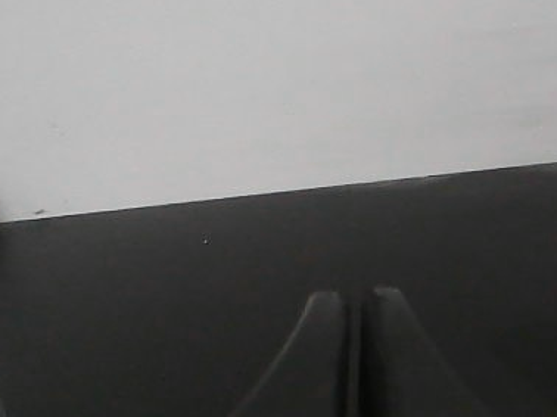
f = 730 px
What's the distance from my viewpoint to the point at 417,338 in cm?

Approximately 10.1cm.

What depth would a depth sensor at the camera report for the point at 179,13 in cm?

Approximately 81.2cm.

Based on this photo, what's the distance between the point at 503,96 and the point at 336,92 in cm?

Approximately 19.5cm.

Along the viewing direction, how far away is the point at 218,152 in cm?

Approximately 87.5cm.

